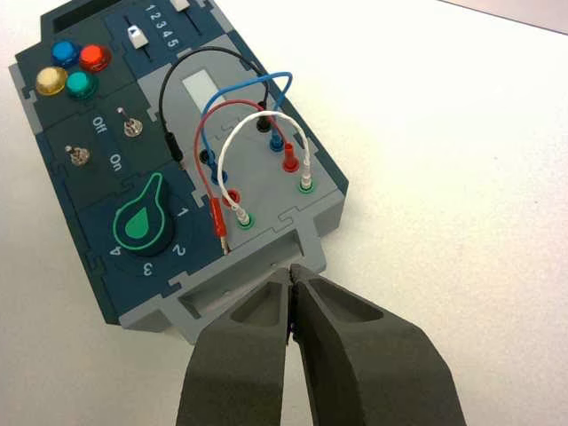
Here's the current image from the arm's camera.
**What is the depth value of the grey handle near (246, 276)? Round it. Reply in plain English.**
Estimated at 0.33 m.

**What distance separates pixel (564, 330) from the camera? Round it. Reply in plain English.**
0.33 m from the camera.

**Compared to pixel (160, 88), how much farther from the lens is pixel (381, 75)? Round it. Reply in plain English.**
Pixel (381, 75) sits 0.09 m further back.

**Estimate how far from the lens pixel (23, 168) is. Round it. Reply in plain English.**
I'd say 0.43 m.

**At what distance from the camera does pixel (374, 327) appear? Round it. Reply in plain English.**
0.09 m.

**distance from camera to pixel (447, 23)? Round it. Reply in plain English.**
Looks like 0.45 m.

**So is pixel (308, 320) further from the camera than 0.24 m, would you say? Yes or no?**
no

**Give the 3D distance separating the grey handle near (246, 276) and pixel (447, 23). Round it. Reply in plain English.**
Close to 0.38 m.

